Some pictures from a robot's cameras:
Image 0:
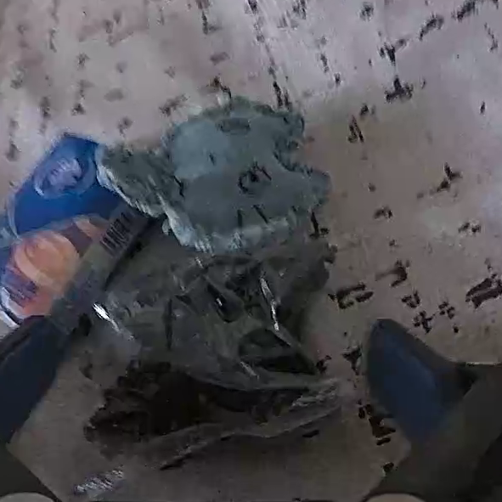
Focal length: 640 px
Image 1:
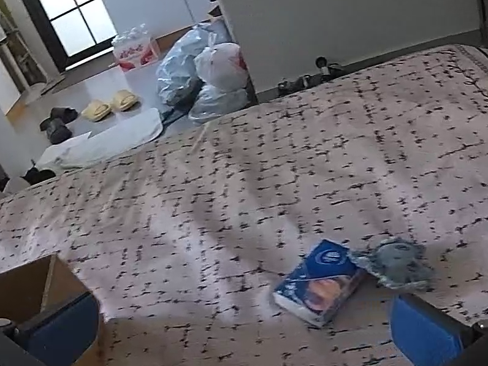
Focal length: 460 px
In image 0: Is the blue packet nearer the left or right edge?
left
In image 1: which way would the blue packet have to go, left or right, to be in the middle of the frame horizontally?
left
